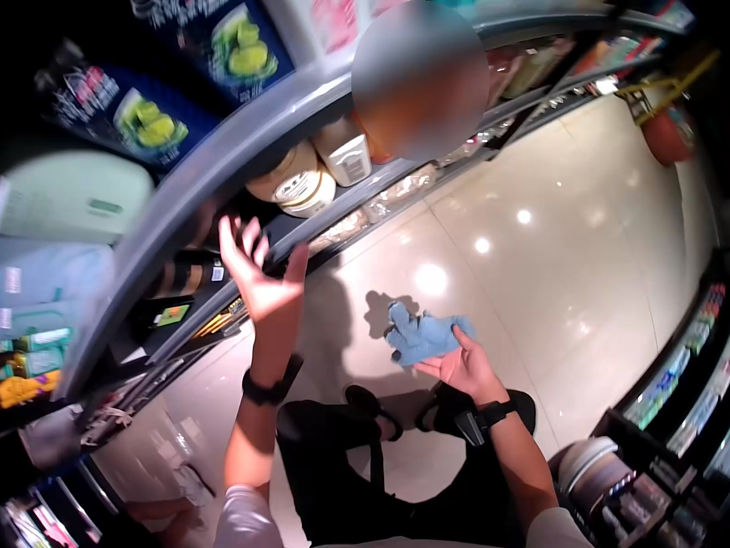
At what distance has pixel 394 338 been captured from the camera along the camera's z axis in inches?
23.01

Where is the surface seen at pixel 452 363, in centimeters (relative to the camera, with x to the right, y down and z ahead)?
(16.5, 16.8, 49.4)

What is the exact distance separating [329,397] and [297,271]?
837 mm

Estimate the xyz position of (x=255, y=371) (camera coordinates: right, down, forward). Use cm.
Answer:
(-13.5, 11.9, 31.4)

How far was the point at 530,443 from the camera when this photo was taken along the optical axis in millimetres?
343

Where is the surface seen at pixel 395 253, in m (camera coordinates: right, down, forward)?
(0.208, -0.140, 1.905)

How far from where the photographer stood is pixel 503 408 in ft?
1.290

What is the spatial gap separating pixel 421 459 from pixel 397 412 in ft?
0.702

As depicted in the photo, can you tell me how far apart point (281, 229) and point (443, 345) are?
0.364m

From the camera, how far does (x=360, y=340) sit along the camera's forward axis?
977mm

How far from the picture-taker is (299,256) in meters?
0.305

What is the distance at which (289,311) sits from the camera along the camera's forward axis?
303 mm

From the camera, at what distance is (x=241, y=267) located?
0.277 meters

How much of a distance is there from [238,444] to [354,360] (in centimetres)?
70.4

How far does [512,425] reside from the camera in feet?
1.217

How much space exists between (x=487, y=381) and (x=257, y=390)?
1.233ft

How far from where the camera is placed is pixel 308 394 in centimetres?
98.8
